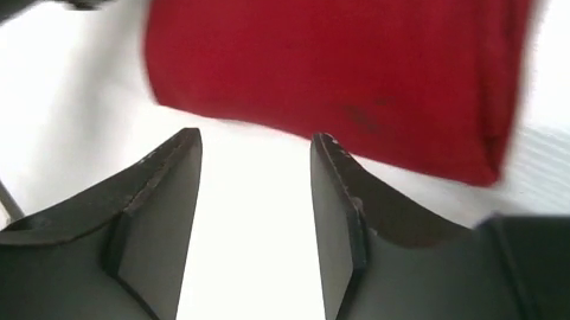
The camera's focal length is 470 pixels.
Question: Is the gripper lined up with the cloth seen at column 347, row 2 to within 4 cm?
Answer: Nope

Question: How far ahead of the fingertips is the cloth, measured along the gripper's pointing direction?
Answer: 11 cm

